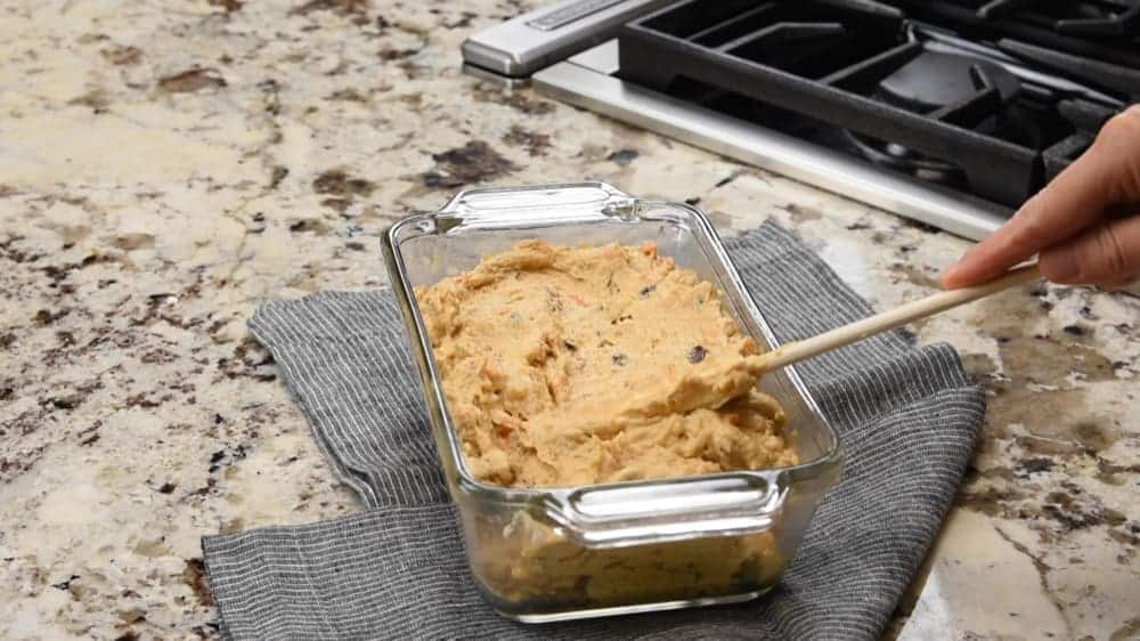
[request] Find the distance between the sweet potato batter @ x=597, y=370 and the camera. (in centimetres)
[reply] 104.2 centimeters
[request] Find the distance between the gas stove burner @ x=945, y=82 and the camera. (in centimetres)
[reply] 139.4 centimeters
[request] Find the distance between the loaf pan handle @ x=670, y=510 and the camera. (in centimetres)
[reply] 92.8 centimeters
[request] Find the distance between the glass loaf pan @ x=629, y=514 and the camera. (in centimetres)
[reply] 92.6 centimeters
